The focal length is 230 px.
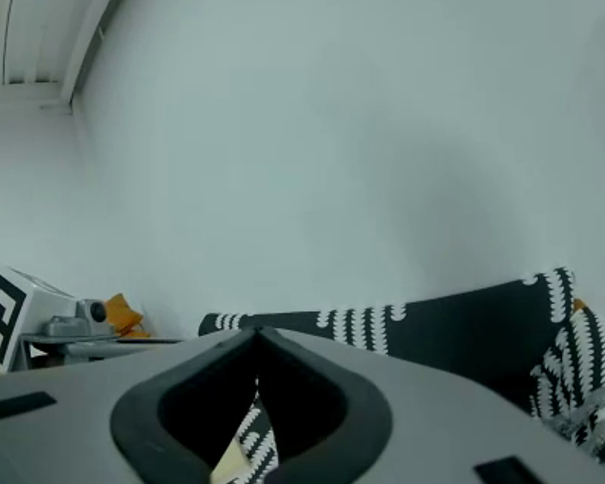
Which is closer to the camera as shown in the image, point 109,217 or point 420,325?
point 420,325

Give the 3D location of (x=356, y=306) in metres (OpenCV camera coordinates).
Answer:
(0.191, 0.223, 0.811)

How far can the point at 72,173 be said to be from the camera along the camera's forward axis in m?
1.257

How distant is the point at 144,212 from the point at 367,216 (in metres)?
1.247

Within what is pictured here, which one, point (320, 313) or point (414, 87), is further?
point (320, 313)

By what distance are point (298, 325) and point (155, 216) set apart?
983 mm

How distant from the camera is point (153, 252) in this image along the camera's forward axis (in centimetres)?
125.7

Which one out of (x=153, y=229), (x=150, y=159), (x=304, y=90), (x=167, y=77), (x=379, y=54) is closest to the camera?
(x=379, y=54)

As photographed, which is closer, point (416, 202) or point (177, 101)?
point (416, 202)

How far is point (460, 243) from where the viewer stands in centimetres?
61.0

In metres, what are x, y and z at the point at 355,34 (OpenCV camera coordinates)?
(0.179, -0.579, 0.513)

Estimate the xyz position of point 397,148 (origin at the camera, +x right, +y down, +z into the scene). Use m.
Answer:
(0.270, -0.248, 0.599)

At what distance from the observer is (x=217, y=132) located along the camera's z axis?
805mm

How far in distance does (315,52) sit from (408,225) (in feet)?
1.918

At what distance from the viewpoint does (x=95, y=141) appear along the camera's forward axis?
1.239 meters

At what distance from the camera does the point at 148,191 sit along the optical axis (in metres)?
1.102

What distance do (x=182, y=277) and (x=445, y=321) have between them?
1.224 meters

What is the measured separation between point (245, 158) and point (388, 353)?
32.64 inches

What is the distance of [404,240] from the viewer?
67.6cm

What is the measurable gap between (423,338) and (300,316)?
44.8 cm

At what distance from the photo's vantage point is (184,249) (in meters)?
1.112

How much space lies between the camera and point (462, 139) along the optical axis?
1.714ft

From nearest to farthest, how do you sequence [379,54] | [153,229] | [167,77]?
[379,54]
[167,77]
[153,229]
